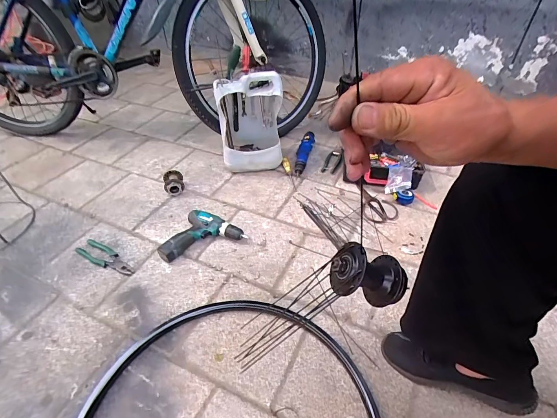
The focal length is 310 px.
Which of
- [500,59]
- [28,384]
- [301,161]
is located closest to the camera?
[28,384]

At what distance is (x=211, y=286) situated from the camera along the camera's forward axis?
84.1 cm

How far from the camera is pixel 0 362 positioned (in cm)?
69.2

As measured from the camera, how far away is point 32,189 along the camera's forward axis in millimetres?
1156

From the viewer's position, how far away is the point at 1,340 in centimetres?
72.8

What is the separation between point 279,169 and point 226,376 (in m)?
0.767

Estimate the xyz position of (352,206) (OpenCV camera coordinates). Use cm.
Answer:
(25.0, -0.7, 106.8)

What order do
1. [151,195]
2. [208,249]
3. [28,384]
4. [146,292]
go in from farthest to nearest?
1. [151,195]
2. [208,249]
3. [146,292]
4. [28,384]

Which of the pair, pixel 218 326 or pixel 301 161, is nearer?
pixel 218 326

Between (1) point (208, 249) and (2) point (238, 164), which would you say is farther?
(2) point (238, 164)

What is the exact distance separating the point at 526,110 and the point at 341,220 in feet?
2.519

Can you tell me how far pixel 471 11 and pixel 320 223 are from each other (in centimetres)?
121.7

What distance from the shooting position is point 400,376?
0.663m

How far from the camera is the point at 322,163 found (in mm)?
1255

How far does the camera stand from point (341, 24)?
1.687 metres

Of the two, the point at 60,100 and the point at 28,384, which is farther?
the point at 60,100

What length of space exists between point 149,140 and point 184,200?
0.459 m

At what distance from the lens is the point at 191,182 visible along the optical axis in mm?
1157

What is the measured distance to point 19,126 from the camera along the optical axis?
52.32 inches

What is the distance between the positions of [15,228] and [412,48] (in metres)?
1.804

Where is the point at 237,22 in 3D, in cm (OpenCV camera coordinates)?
(-13.9, -62.9, 106.3)

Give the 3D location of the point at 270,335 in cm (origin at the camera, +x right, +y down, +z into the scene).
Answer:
(-1.9, 29.8, 74.0)

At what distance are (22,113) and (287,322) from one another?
1448mm
